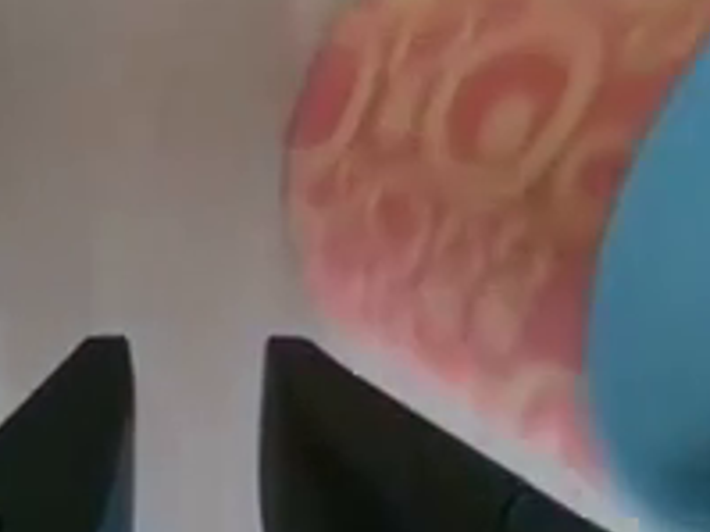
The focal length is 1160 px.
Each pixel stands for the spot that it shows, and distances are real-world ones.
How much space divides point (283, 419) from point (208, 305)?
6.3 centimetres

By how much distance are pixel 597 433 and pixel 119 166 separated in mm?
64

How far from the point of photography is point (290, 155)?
0.515 feet

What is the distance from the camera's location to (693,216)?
0.400ft

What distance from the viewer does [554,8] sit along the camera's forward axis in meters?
0.131

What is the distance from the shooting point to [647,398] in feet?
0.409

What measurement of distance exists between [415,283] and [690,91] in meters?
0.038

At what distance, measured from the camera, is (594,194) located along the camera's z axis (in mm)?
116

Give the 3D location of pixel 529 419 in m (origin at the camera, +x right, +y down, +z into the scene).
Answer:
(0.017, 0.016, 0.132)

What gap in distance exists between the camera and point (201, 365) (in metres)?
0.159

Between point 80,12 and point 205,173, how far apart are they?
0.091ft

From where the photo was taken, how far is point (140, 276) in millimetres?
150

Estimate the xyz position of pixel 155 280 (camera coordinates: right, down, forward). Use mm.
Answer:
(-27, 2, 151)

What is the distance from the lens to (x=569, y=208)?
117mm

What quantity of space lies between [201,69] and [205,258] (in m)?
0.026

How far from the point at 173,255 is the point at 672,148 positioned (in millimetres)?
64

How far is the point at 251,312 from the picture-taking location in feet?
0.530

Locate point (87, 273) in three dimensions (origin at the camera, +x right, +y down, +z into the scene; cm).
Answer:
(-3.5, 0.1, 14.6)
